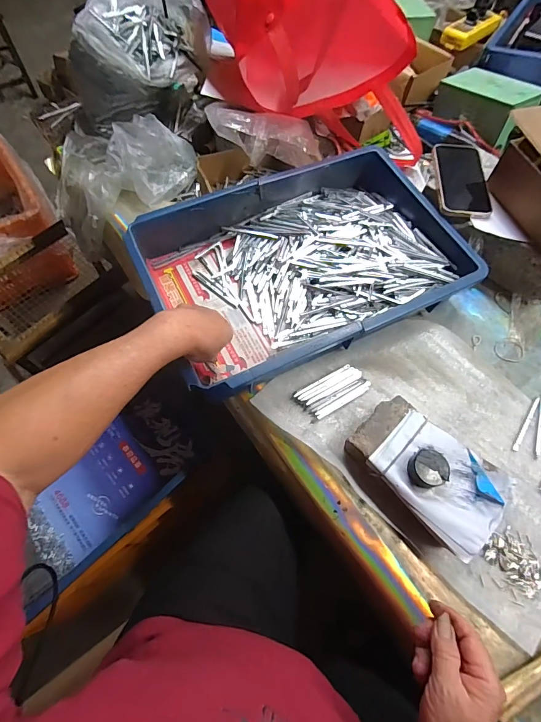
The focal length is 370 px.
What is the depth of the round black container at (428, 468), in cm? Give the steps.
Opposite edges: (406, 469), (450, 469)
Real size: about 4.9 cm
Size in pixels = 450 - 406 = 44 px
Depth = focal length * real size / size in pixels = 370 * 4.9 / 44 = 41.2 cm
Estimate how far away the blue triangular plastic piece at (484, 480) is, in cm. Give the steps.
Opposite edges: (467, 449), (503, 506)
Real size: about 7.4 cm
Size in pixels = sqrt((503 - 467)^2 + (506 - 449)^2) = 67 px
Depth = focal length * real size / size in pixels = 370 * 7.4 / 67 = 40.9 cm
